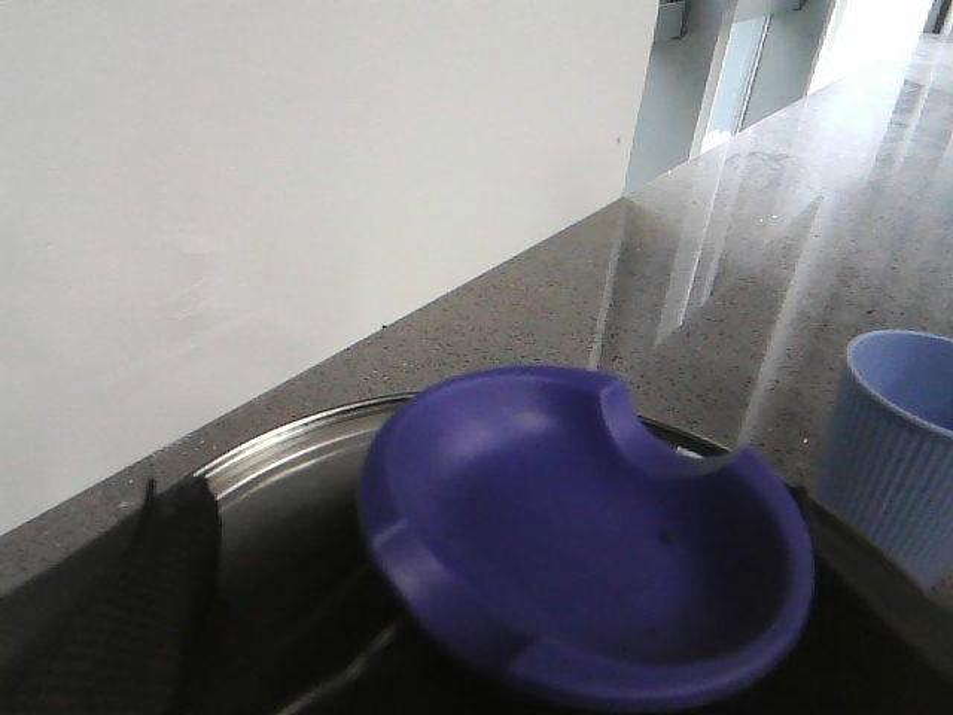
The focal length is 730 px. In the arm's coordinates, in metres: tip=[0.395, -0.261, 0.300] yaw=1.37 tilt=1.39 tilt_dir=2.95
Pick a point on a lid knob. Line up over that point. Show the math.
Lid knob: at (588, 536)
Where the gripper would land: (474, 536)
Gap right in the image ~ 0.016 m
Gap up in the image ~ -0.008 m
Image right, in the arm's axes = (cos(yaw), sin(yaw)) = (cos(1.37), sin(1.37)) = (0.199, 0.980)
Image up, in the arm's axes = (-sin(yaw), cos(yaw)) = (-0.980, 0.199)
Move = gap right * image right + gap up * image up = 0.016 * (0.199, 0.980) + (-0.008) * (-0.980, 0.199) = (0.011, 0.014) m
Target = tip + move = (0.395, -0.261) + (0.011, 0.014) = (0.406, -0.247) m
Length of the move = sqrt(0.011**2 + 0.014**2) = 0.018 m
Already lined up (within 0.02 m)? 0.018 < 0.02, so yes
